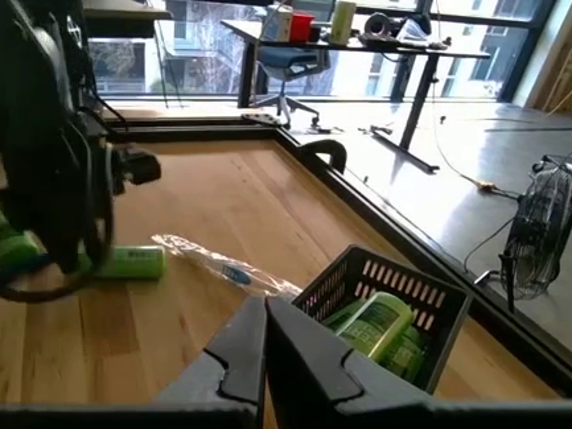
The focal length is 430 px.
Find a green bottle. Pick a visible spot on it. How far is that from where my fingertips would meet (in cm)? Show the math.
Where the fingertips would meet: at (271, 309), depth ≈ 10.9 cm
Green bottle: at (381, 322), depth ≈ 32.8 cm
Forward = object depth − fingertip depth = 32.8 − 10.9 = 21.9 cm
Right of the fingertips ≈ 10.6 cm
Down from the fingertips ≈ 4.8 cm
Straight-line distance = √(forward² + right² + down²) = √(21.9² + 10.6² + 4.8²) = 24.8 cm
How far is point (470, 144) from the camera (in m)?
3.587
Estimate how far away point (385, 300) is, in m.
0.350
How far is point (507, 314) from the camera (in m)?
0.400
